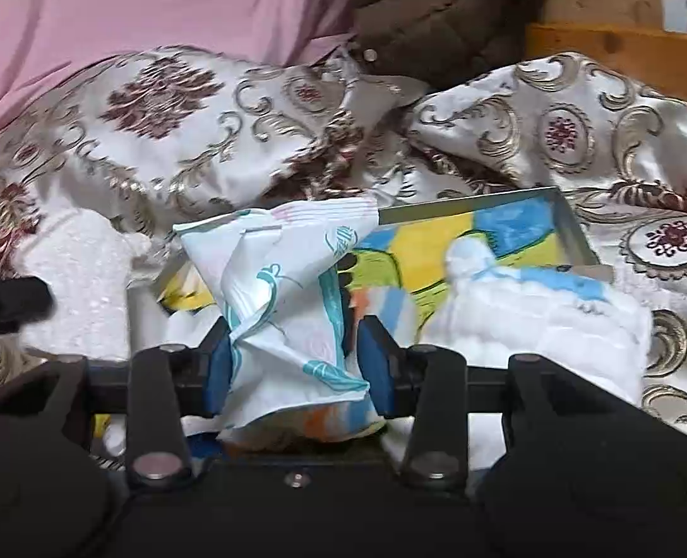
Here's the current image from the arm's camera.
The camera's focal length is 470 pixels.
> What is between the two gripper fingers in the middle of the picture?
It is a crumpled white packet with teal markings.
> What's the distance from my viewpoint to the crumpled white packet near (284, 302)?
5.6 inches or so.
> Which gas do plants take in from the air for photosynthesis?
Carbon dioxide
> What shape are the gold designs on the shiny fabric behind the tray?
They are curly, scroll-like swirls.
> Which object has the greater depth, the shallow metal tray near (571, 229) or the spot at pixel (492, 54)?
The spot at pixel (492, 54) is the farther one.
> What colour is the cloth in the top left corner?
Pink
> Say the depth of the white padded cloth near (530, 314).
Its depth is about 7.5 inches.
